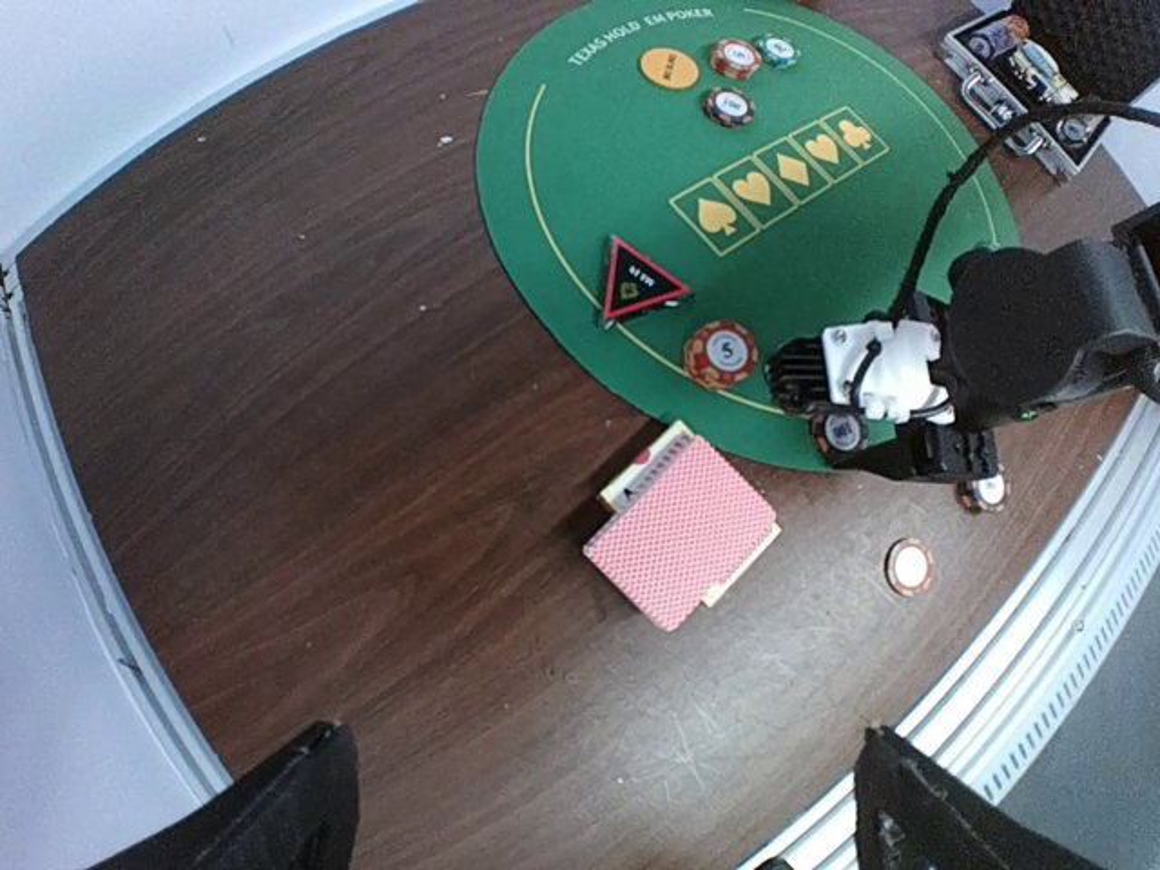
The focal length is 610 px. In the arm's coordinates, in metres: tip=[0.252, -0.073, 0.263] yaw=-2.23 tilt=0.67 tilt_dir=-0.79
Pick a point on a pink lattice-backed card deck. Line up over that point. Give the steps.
Pink lattice-backed card deck: pixel (698, 526)
Spot straight below the gripper: (556, 647)
Gap right in the picture ≈ 0.075 m
Gap up in the picture ≈ 0.068 m
Picture right, in the arm's axes = (cos(yaw), sin(yaw)) = (cos(-2.23), sin(-2.23)) = (-0.612, -0.790)
Picture up, in the arm's axes = (-sin(yaw), cos(yaw)) = (0.790, -0.612)
Move = gap right × picture right + gap up × picture up = 0.075 × (-0.612, -0.790) + 0.068 × (0.790, -0.612) = (0.008, -0.101) m
Target = tip + move = (0.252, -0.073) + (0.008, -0.101) = (0.260, -0.174) m
Length of the move = √(0.008² + (-0.101)²) = 0.101 m
Lined up before moving (within 0.02 m)? 0.101 ≥ 0.02, so no
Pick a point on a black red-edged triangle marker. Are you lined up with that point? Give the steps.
Black red-edged triangle marker: pixel (642, 285)
Spot straight below the gripper: (556, 647)
Gap right in the picture ≈ 0.050 m
Gap up in the picture ≈ 0.223 m
Picture right, in the arm's axes = (cos(yaw), sin(yaw)) = (cos(-2.23), sin(-2.23)) = (-0.612, -0.790)
Picture up, in the arm's axes = (-sin(yaw), cos(yaw)) = (0.790, -0.612)
Move = gap right × picture right + gap up × picture up = 0.050 × (-0.612, -0.790) + 0.223 × (0.790, -0.612) = (0.146, -0.176) m
Target = tip + move = (0.252, -0.073) + (0.146, -0.176) = (0.398, -0.249) m
Length of the move = √(0.146² + (-0.176)²) = 0.229 m
Lined up (within 0.02 m)? 0.229 ≥ 0.02, so no
